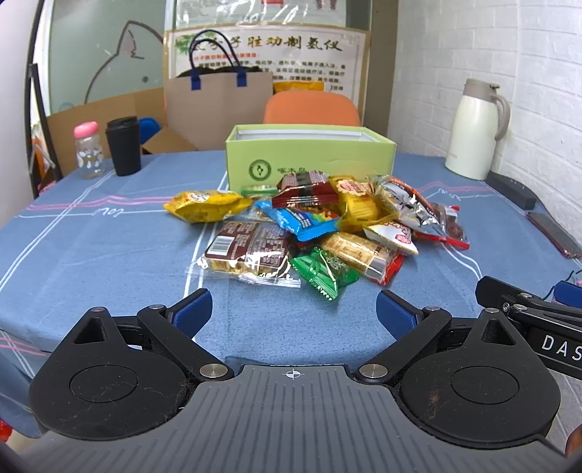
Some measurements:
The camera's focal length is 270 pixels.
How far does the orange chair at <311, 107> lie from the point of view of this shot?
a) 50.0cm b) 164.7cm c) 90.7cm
c)
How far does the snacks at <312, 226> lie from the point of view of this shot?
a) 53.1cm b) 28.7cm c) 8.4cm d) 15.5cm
b)
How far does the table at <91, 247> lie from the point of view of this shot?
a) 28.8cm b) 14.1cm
a)
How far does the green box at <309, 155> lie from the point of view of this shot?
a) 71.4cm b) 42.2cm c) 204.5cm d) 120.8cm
b)
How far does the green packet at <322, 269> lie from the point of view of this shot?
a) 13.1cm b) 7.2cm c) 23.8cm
c)
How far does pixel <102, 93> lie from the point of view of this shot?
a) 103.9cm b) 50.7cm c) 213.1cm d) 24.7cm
a)
